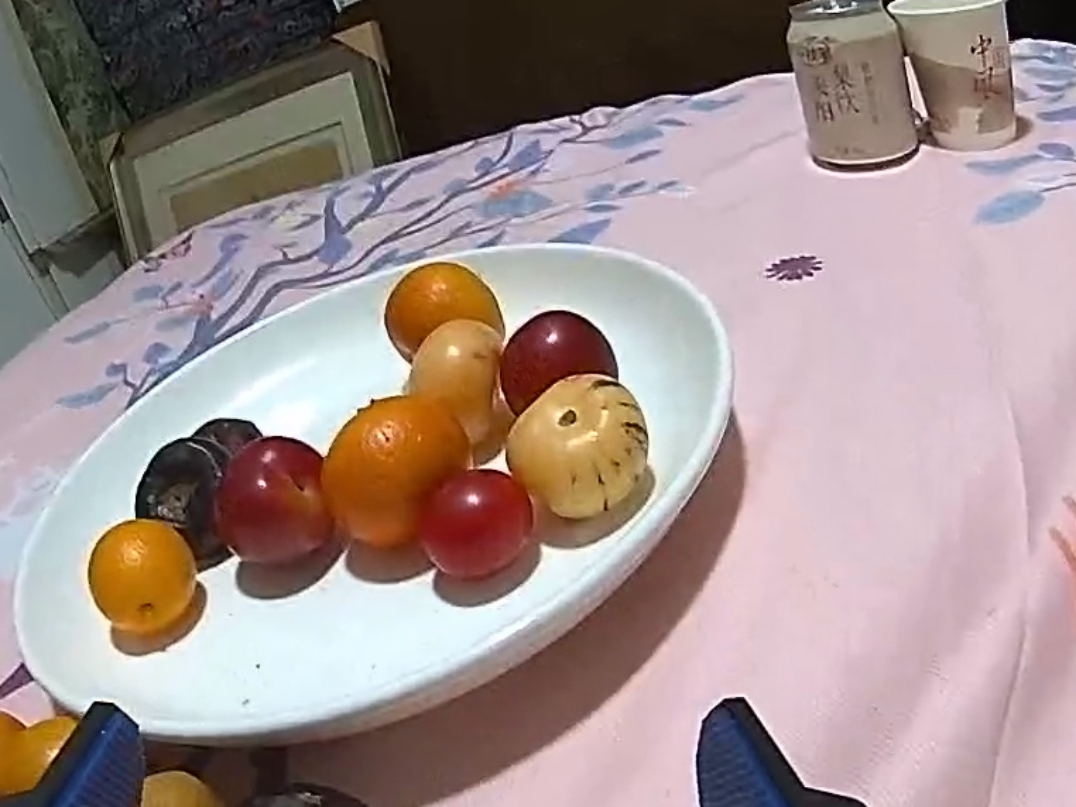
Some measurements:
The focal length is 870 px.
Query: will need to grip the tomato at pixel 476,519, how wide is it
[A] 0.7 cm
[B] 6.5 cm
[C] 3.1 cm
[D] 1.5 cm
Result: C
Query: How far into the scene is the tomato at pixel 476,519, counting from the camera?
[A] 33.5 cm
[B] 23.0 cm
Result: B
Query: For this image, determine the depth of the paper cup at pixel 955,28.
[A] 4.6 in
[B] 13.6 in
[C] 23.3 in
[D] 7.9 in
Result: B
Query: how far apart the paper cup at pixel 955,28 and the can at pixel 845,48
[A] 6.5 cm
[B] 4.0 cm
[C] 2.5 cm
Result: A
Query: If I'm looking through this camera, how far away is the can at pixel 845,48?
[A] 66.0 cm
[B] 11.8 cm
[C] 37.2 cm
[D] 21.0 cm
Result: C
